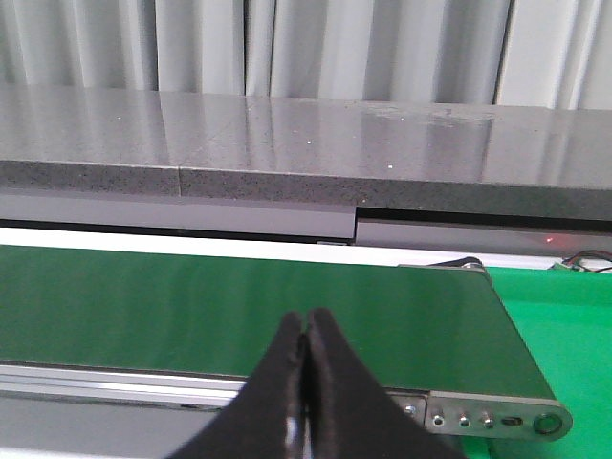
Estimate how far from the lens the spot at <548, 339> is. Maybe 431 millimetres.
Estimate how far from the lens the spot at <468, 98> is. Maybe 1133 millimetres.
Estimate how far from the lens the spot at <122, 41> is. Maybe 1141 millimetres.
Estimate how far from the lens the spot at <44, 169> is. Maybe 589 millimetres.
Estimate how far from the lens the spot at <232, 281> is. Maybe 383 millimetres.
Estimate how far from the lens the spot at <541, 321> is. Maybe 458 millimetres.
